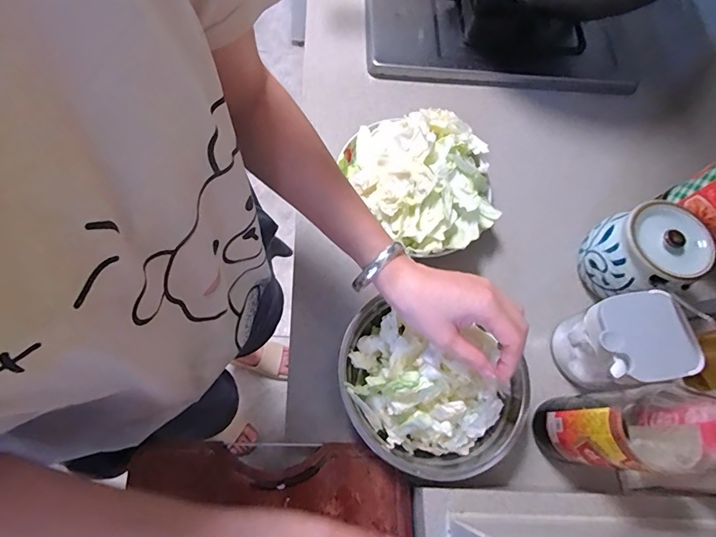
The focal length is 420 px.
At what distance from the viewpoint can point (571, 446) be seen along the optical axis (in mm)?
415

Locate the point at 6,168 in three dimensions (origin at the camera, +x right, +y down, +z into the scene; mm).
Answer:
(-135, -39, 149)

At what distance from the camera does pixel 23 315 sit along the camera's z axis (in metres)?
0.162

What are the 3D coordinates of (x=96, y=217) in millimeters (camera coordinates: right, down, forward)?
(-122, -24, 184)

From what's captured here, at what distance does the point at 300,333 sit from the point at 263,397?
2.847 feet

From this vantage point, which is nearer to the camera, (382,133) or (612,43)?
(382,133)

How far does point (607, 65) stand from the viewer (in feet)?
2.336

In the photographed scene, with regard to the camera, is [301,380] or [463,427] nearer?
[463,427]

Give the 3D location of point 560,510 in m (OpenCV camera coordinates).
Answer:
(0.182, 0.221, 0.407)

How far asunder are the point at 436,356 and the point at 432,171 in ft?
0.687

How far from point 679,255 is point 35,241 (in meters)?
0.573

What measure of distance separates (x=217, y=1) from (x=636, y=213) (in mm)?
463

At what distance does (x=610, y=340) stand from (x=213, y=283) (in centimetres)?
36.8

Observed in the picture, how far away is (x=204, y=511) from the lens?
29.5 centimetres

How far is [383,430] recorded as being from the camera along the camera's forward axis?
1.381 feet

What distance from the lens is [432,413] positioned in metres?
0.396

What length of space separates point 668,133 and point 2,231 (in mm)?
806

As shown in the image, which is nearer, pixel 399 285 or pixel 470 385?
pixel 399 285

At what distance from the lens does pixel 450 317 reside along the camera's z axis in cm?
34.3

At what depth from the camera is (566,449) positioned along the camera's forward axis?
1.391 ft

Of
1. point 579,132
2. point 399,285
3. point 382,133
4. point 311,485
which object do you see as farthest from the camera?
point 579,132

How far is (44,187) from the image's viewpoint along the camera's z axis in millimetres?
162

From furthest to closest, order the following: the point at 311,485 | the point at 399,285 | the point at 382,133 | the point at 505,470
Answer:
1. the point at 382,133
2. the point at 505,470
3. the point at 311,485
4. the point at 399,285
